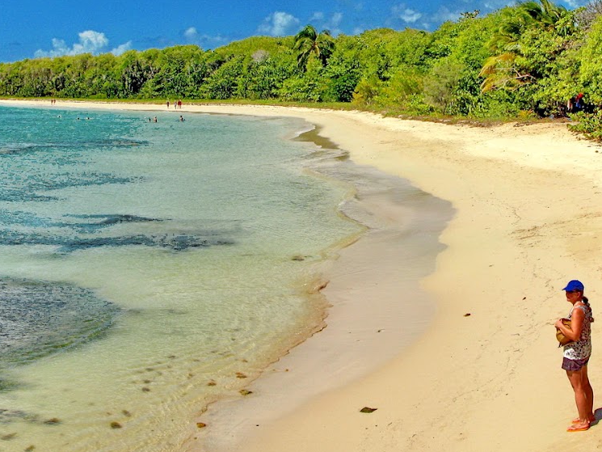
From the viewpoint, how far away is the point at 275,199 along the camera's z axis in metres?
22.4

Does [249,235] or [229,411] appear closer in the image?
[229,411]

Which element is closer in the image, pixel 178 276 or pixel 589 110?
pixel 178 276

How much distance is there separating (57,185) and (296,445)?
20.6 meters

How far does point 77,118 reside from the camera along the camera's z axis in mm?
75558

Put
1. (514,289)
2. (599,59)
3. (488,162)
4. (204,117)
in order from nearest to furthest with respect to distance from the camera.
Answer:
1. (514,289)
2. (488,162)
3. (599,59)
4. (204,117)

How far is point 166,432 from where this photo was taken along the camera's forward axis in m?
7.88

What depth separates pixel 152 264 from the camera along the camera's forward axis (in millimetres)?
14660

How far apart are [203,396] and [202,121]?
2314 inches

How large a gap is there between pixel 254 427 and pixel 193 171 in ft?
74.0

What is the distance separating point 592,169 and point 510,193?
3.95 metres

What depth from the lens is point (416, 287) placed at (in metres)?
12.9

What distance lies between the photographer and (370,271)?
14.1 metres

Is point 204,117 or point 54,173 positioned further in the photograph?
point 204,117

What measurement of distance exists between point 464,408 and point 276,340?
3.20 m

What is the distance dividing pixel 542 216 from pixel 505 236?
177cm

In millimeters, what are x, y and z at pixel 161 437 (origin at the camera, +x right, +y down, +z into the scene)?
(-1343, 2011, 7796)

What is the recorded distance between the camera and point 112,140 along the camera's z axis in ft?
154

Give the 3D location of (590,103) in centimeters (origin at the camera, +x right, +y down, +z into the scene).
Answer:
(1187, -512, 3480)

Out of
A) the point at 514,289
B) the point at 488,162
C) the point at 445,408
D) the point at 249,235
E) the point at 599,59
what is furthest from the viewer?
the point at 599,59

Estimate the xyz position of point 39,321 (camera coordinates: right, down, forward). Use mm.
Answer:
(-3690, 1353, 11283)

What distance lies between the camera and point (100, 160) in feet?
114

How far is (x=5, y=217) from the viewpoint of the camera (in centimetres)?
1974
